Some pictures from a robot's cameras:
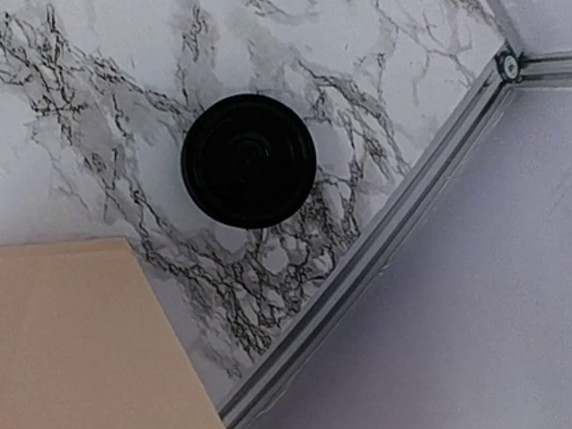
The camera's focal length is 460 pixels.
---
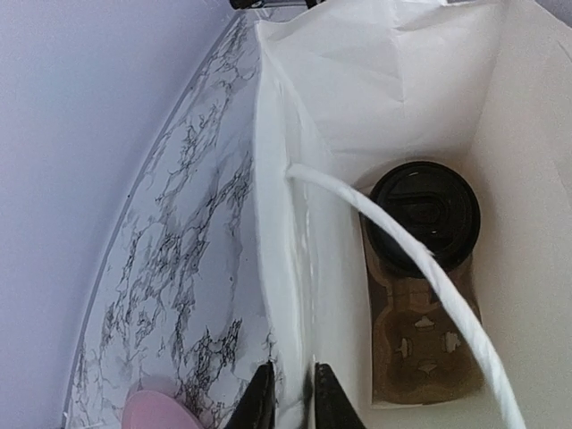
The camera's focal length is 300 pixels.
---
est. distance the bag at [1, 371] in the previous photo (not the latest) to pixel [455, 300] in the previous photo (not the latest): 0.350 metres
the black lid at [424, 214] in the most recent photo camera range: 0.201 metres
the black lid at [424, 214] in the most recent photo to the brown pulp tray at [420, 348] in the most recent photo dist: 0.143 metres
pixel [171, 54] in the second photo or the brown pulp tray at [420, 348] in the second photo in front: The brown pulp tray at [420, 348] in the second photo
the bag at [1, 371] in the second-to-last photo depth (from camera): 0.103 metres
